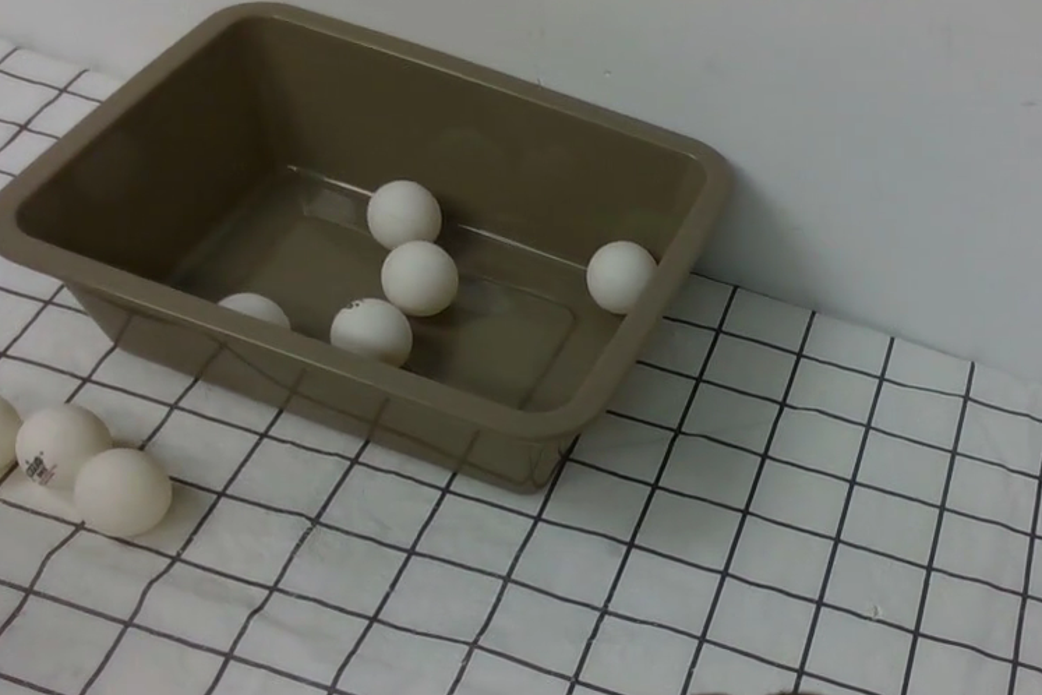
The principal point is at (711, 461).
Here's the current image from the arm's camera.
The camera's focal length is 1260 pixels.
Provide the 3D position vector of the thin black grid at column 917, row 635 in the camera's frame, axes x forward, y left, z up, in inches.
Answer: (23.6, -3.8, -3.3)
